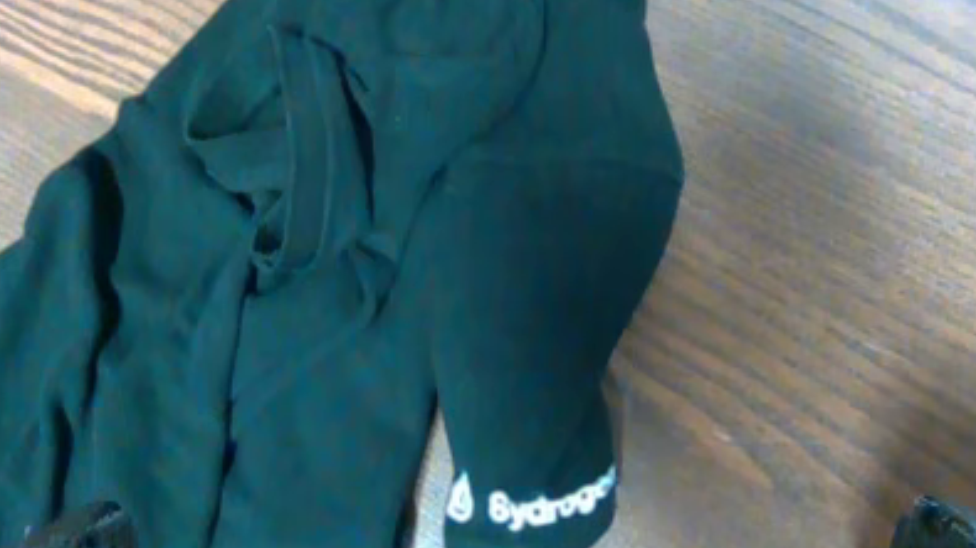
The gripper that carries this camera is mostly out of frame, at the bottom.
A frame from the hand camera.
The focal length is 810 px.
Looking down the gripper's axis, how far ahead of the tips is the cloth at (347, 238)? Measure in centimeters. Something like 20.1 cm.
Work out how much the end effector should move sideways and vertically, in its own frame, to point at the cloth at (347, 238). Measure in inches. Shift 2.5 in left and 2.0 in down.
